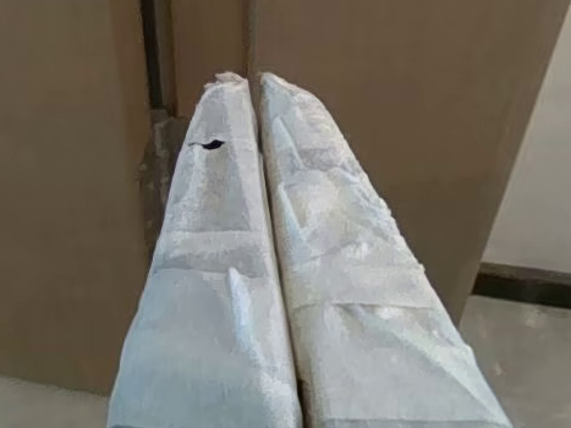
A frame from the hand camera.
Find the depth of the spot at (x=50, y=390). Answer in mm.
828 millimetres.
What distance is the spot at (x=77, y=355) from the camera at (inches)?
30.0 inches.
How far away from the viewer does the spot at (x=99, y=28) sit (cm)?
47.0 centimetres.
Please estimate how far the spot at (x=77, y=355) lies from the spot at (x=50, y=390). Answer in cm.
9.4 centimetres.
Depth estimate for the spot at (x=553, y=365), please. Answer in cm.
88.5 centimetres.
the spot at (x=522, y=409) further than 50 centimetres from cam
Yep.
